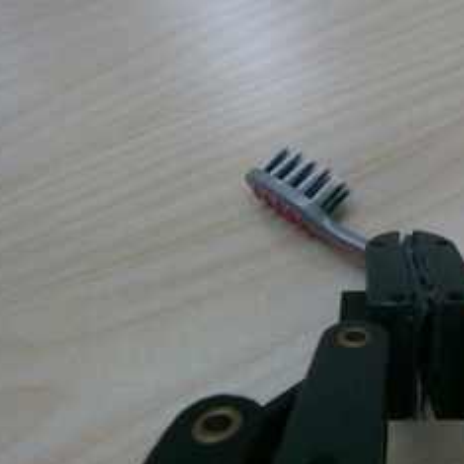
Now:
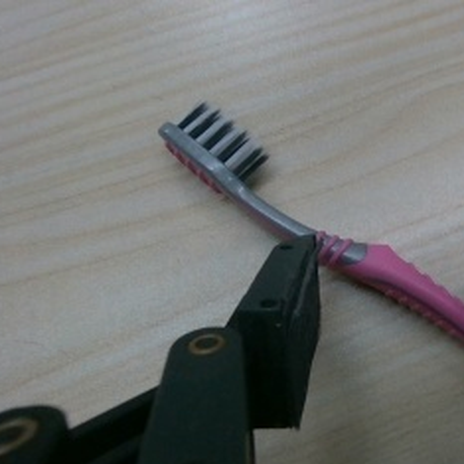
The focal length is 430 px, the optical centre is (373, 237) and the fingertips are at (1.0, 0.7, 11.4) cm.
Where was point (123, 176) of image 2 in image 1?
[213, 222]
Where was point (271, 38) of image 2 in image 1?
[339, 90]
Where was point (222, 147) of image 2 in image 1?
[307, 184]
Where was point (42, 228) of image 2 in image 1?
[141, 274]
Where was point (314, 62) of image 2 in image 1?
[382, 106]
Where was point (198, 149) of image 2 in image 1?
[285, 188]
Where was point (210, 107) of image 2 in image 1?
[292, 152]
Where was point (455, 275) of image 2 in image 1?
out of view
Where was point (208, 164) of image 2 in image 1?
[296, 201]
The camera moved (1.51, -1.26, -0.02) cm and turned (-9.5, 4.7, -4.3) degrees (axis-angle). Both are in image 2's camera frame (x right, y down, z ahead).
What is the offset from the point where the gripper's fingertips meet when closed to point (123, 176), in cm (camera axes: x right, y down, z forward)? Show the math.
In image 1: (213, 222)
Lens distortion: small
With the camera's turn undone = (213, 222) rotated by (9.5, -4.7, 4.3) degrees = (172, 134)
Shift in x = 172 - 123 = 49 px
Pixels from centre = 172 - 373 = -201 px
Depth = (focal length · move right - pixels from centre · move ahead) / shift = (430 · 1.51 - (-201) · (-0.02)) / 49 = (649.3 - 4.02) / 49 = 645.28 / 49 = 13.2 cm
Right of the camera = (x - centre x) · depth / focal length = (123 - 373) · 13.2 / 430 = -7.7 cm
Down from the camera = (y - centre y) · depth / focal length = (176 - 237) · 13.2 / 430 = -1.9 cm
From the fingertips = (right, down, depth) - fingertips = (-7.7, -1.9, 13.2) - (1.0, 0.7, 11.4) = (-8.7, -2.6, 1.8) cm
Would closing now pinch that exact spot? no
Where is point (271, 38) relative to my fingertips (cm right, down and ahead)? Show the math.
In image 1: (339, 90)
Lens distortion: small
With the camera's turn undone = (339, 90) rotated by (9.5, -4.7, 4.3) degrees = (314, -1)
Shift in x = 314 - 271 = 43 px
Pixels from centre = 314 - 373 = -59 px
Depth = (focal length · move right - pixels from centre · move ahead) / shift = (430 · 1.51 - (-59) · (-0.02)) / 43 = (649.3 - 1.18) / 43 = 648.12 / 43 = 15.1 cm
Right of the camera = (x - centre x) · depth / focal length = (271 - 373) · 15.1 / 430 = -3.6 cm
Down from the camera = (y - centre y) · depth / focal length = (38 - 237) · 15.1 / 430 = -7.0 cm
From the fingertips = (right, down, depth) - fingertips = (-3.6, -7.0, 15.1) - (1.0, 0.7, 11.4) = (-4.6, -7.7, 3.7) cm
Would closing now pinch that exact spot? no
